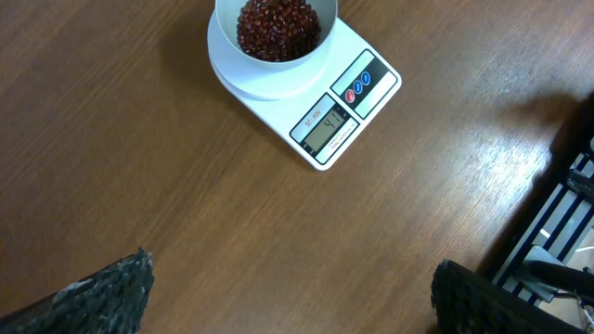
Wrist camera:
Looking through the camera, the point at (260, 228) is about 358mm away.
The segment joining the point at (534, 136) and the point at (260, 228) has a length of 364mm.
Looking through the camera, the point at (187, 54) is about 376mm away.
From the point at (174, 61) to the point at (383, 134) it is 277mm.
From the lens, the point at (534, 136) is about 381mm away.
The distance separating the point at (187, 54) and the point at (266, 203) is roughly 212mm.
